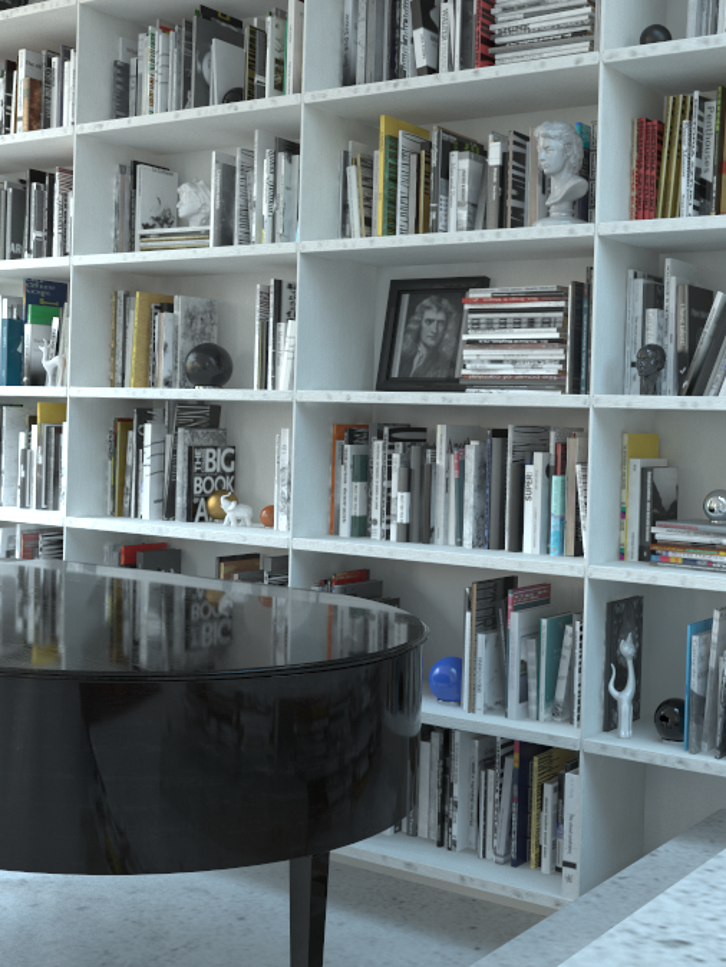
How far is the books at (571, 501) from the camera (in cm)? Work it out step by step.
Opposite edges: (578, 434), (573, 556)
Real size ≈ 28.5 cm
Apparent size = √((578 − 573)² + (556 − 434)²) = 122 px
Focal length ≈ 1270 px
Depth = focal length × real size / apparent size = 1270 × 28.5 / 122 = 296.7 cm
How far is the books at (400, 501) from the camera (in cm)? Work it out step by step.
Opposite edges: (401, 451), (399, 542)
Real size ≈ 23.0 cm
Apparent size = √((401 − 399)² + (542 − 451)²) = 91 px
Depth = focal length × real size / apparent size = 1270 × 23.0 / 91 = 321.0 cm
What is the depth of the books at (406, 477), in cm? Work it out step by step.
Opposite edges: (406, 427), (406, 541)
Real size ≈ 28.9 cm
Apparent size = 541 − 427 = 114 px
Depth = focal length × real size / apparent size = 1270 × 28.9 / 114 = 322.0 cm
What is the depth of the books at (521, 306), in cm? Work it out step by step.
Opposite edges: (464, 306), (566, 304)
Real size ≈ 24.5 cm
Apparent size = √((566 − 464)² + (306 − 304)²) = 102 px
Depth = focal length × real size / apparent size = 1270 × 24.5 / 102 = 305.0 cm
